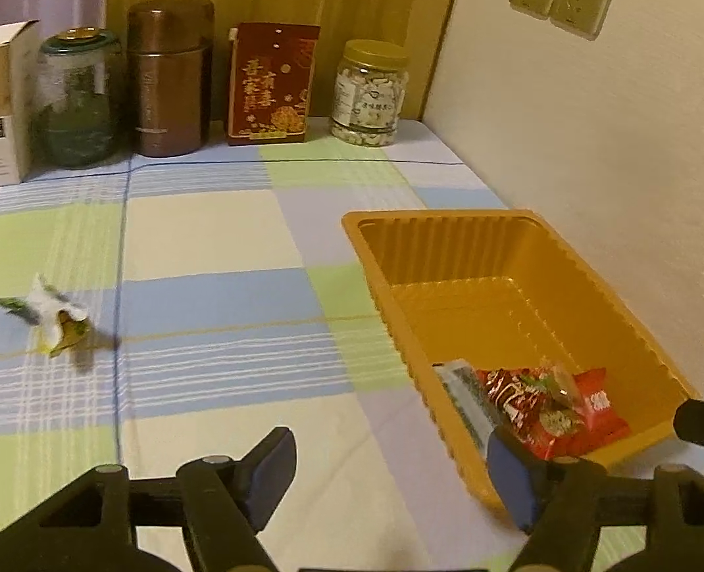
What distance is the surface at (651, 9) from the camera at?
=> 362 mm.
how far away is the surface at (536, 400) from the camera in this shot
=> 323 mm.
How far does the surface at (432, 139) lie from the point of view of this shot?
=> 742 mm.
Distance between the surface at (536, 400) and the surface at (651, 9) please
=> 393 mm.
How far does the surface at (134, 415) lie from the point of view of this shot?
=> 308 mm.
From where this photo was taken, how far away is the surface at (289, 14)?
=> 613 mm.
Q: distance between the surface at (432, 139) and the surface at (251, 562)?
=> 744 mm.
